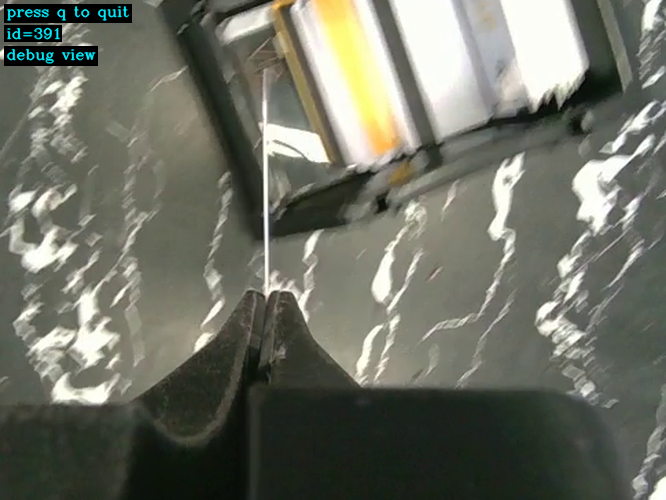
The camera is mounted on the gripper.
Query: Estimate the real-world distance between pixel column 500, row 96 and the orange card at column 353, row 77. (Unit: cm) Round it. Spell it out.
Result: seven centimetres
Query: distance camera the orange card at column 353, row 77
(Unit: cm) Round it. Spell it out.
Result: twenty-nine centimetres
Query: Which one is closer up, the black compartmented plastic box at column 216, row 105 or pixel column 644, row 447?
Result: the black compartmented plastic box at column 216, row 105
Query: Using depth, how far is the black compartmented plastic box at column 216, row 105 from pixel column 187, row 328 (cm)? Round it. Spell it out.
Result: twelve centimetres
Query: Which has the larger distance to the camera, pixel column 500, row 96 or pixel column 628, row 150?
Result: pixel column 628, row 150
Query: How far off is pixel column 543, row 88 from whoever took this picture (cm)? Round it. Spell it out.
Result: twenty-seven centimetres
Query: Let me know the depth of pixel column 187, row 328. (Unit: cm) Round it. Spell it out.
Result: thirty-two centimetres
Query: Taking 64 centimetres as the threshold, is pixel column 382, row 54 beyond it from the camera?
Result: no
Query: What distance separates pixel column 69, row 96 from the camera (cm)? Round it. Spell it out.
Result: twenty-nine centimetres
